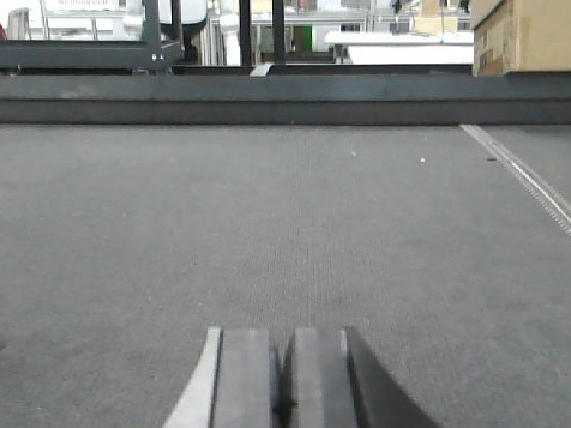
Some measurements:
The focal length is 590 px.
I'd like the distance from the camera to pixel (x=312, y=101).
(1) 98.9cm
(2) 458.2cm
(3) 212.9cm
(1) 98.9cm
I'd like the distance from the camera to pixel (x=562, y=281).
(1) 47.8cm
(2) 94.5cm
(1) 47.8cm
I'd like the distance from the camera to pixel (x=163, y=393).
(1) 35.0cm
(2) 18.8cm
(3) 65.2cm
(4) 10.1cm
(1) 35.0cm
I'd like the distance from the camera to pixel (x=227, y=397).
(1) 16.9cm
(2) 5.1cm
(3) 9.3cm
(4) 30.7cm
(3) 9.3cm
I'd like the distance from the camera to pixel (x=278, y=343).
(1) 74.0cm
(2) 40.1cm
(2) 40.1cm
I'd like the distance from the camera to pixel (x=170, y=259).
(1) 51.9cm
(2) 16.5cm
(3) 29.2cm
(1) 51.9cm
